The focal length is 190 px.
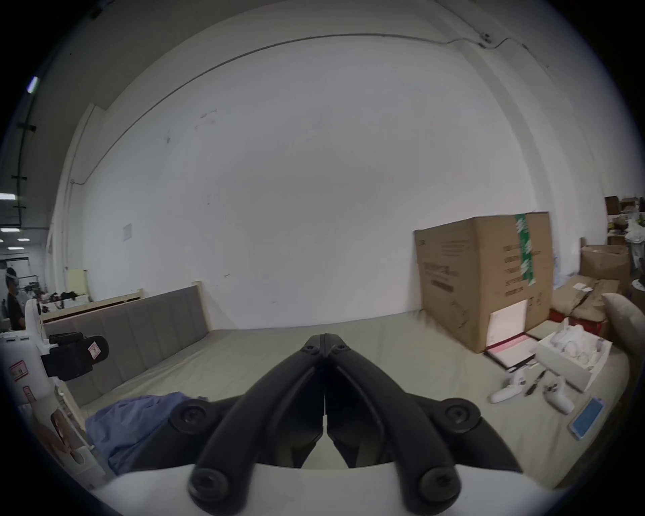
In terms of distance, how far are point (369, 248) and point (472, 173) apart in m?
0.98

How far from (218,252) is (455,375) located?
1450 mm

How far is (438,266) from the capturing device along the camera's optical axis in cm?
81.3

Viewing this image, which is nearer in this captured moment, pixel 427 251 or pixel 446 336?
pixel 446 336

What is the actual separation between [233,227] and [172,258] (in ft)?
2.20

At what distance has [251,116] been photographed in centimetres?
115.2

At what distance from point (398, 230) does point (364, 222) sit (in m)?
0.22

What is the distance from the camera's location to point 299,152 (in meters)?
1.13

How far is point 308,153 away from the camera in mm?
1127

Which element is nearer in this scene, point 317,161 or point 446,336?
point 446,336

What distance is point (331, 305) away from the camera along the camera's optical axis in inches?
45.41

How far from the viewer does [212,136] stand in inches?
46.76

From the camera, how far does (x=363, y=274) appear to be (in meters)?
1.13

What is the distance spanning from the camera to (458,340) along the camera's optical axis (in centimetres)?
62.0

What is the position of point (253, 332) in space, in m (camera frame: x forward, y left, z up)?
(1.122, 0.446, -0.479)

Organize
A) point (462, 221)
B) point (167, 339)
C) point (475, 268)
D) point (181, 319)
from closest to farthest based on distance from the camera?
point (475, 268), point (462, 221), point (167, 339), point (181, 319)

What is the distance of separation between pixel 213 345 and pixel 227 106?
72.69 inches

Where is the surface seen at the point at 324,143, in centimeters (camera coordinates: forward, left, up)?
(111.4, -1.0, 75.9)

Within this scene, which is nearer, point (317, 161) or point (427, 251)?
point (427, 251)

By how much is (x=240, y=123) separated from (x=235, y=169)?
0.43 metres

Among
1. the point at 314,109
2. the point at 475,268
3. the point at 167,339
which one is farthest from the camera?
the point at 314,109

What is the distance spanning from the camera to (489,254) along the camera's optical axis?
0.48m

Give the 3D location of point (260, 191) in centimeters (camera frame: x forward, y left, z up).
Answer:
(116.6, 41.0, 43.9)
